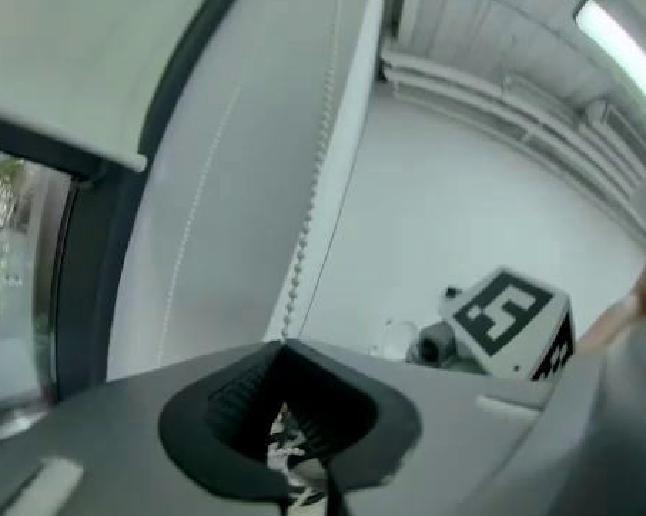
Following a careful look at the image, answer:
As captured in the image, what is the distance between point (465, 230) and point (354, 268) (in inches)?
41.20

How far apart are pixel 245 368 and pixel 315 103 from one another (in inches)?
9.73

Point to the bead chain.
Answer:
[308, 204]

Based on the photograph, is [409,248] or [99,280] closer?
[99,280]

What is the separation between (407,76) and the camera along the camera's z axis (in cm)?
140.8

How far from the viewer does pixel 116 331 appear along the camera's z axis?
9.20 inches

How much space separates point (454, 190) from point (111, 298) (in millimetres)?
2192

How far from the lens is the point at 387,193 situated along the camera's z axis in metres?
1.699

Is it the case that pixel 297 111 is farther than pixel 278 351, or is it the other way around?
pixel 297 111

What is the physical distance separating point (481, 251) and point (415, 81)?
154.0 centimetres

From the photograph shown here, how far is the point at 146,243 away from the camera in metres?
0.226

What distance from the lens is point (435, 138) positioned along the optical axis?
5.607 feet

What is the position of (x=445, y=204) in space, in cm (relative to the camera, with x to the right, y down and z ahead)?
(105.5, -43.1, 173.0)

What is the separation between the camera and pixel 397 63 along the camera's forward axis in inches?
48.84

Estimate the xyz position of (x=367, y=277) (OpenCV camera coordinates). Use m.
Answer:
(0.344, 0.151, 1.694)

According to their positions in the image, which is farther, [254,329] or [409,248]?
[409,248]

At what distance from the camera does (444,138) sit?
171.3 centimetres

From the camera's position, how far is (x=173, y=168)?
0.717 ft
